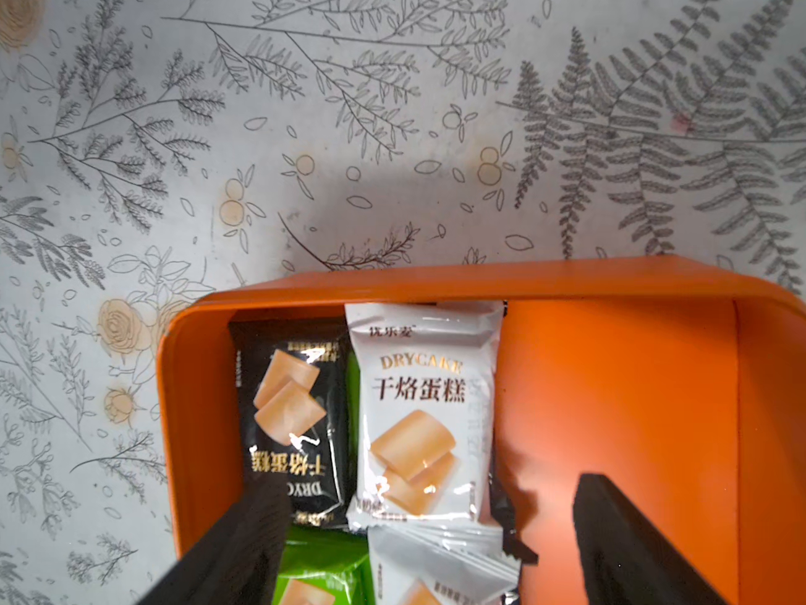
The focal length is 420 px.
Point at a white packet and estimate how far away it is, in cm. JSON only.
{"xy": [426, 351], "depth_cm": 13.7}
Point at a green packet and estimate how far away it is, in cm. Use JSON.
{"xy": [322, 598], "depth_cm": 15.4}
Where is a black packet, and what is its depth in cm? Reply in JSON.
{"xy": [310, 459], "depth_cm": 15.1}
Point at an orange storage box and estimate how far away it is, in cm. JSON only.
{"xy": [677, 381], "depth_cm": 14.6}
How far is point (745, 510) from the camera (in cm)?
14.1
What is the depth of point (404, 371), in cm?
13.8
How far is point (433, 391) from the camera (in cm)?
13.7
